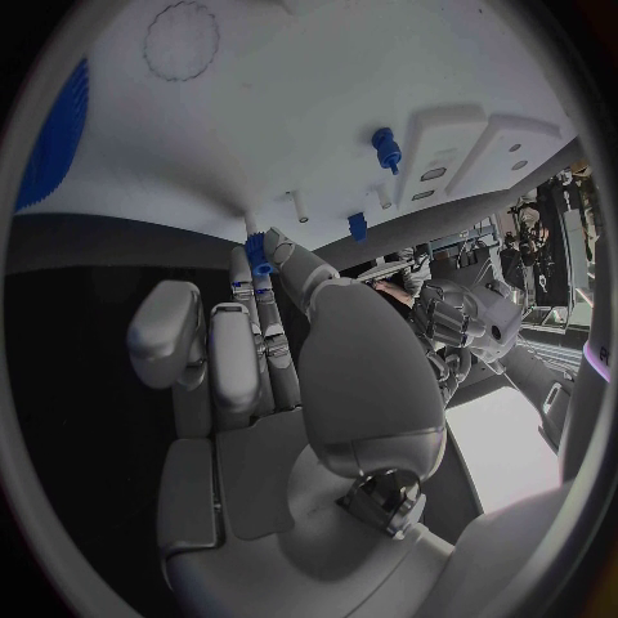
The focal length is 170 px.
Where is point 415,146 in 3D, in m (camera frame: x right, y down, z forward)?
(0.069, -0.081, 0.076)

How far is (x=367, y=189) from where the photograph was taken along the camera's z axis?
0.134 m

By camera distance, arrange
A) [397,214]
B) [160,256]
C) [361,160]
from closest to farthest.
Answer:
[361,160] < [160,256] < [397,214]

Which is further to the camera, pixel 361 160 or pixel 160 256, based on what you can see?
pixel 160 256

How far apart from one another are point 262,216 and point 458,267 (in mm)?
1564

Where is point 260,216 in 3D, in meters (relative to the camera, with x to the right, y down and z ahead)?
(-0.036, -0.062, 0.134)

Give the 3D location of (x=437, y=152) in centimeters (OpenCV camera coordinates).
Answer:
(9.0, -8.6, 7.9)

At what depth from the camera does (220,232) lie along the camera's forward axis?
0.435ft

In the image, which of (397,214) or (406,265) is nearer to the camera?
(397,214)

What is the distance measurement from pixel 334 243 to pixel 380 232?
9.1cm

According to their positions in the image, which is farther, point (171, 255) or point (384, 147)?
point (171, 255)

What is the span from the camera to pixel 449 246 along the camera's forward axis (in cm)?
105.6

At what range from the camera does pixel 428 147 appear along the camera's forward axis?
0.075m

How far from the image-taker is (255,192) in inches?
4.03

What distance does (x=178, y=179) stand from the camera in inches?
2.60

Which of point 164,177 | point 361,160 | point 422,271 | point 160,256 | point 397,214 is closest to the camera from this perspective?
point 164,177

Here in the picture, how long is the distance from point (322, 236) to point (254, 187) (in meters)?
0.136

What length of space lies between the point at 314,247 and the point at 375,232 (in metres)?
0.115

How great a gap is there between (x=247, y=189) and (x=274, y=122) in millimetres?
44

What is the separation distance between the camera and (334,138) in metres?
0.076

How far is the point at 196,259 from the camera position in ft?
0.564

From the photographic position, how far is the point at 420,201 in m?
0.159

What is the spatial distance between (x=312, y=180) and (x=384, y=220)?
0.151m
